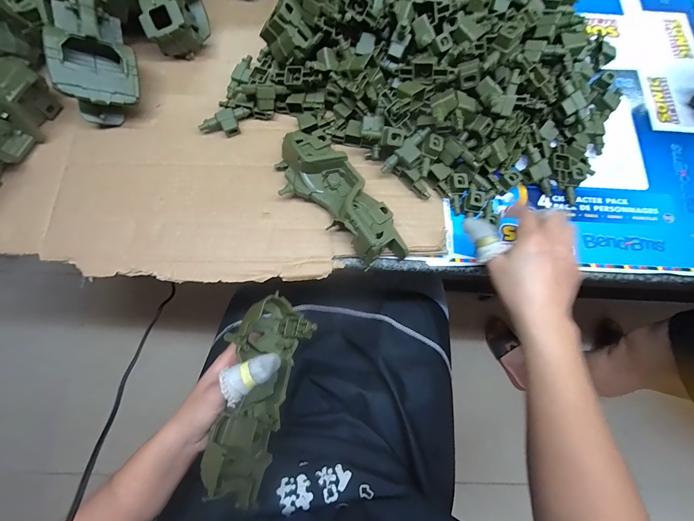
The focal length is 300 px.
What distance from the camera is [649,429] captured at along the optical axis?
1177mm

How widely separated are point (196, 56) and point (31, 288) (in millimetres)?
1309

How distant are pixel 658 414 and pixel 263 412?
5.326 feet

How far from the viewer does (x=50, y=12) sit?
1.061ft

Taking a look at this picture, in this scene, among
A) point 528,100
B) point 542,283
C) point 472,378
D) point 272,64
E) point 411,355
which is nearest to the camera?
point 542,283

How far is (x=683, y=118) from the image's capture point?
0.403 metres

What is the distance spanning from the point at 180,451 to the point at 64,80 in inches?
15.41

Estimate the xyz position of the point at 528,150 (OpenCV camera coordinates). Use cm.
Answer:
(21.9, -13.2, 35.9)

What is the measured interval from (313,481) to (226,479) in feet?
0.286

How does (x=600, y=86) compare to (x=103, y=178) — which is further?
(x=600, y=86)

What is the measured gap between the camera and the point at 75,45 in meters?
0.312

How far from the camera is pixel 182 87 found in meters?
0.395

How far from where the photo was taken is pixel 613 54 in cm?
41.1

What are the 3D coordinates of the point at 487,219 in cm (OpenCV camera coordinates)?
(15.9, -4.7, 33.8)

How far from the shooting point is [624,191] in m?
0.374

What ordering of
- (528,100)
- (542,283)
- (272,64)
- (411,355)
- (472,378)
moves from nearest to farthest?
1. (542,283)
2. (528,100)
3. (272,64)
4. (411,355)
5. (472,378)

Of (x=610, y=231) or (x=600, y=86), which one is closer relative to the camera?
(x=610, y=231)

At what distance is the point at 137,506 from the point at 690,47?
0.885 m

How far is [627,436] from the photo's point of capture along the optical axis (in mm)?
1231

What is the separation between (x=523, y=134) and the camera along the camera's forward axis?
0.360 meters

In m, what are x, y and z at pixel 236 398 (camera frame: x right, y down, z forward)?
(-0.101, 0.125, 0.272)

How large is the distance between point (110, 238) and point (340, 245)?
0.257 metres

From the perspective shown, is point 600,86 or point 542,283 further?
point 600,86
